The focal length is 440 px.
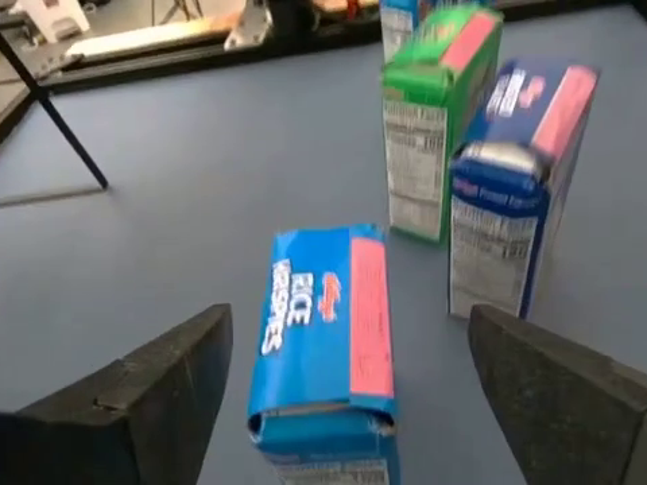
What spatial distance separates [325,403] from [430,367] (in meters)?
0.145

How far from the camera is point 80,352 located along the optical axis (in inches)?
11.40

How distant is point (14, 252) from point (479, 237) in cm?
39.0

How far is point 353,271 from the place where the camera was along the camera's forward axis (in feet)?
0.447

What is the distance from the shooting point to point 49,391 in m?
0.273

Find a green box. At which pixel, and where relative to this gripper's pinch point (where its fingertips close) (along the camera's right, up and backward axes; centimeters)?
(433, 121), offset (4.8, 8.1, -11.2)

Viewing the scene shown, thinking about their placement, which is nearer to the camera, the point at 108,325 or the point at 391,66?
the point at 391,66

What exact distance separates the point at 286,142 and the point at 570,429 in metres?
0.365

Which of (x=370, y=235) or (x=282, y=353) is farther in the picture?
(x=370, y=235)

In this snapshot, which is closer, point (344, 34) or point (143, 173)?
point (143, 173)

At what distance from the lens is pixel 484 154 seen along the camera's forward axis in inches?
6.39

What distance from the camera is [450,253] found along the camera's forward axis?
0.212 meters

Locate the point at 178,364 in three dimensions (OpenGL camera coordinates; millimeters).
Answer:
(-25, -21, -74)

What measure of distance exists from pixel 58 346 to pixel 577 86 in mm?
338

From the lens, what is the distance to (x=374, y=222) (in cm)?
31.8

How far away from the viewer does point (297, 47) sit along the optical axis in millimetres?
518

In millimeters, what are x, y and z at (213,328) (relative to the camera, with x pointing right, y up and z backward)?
(-23, -18, -91)

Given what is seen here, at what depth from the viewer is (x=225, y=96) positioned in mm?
490
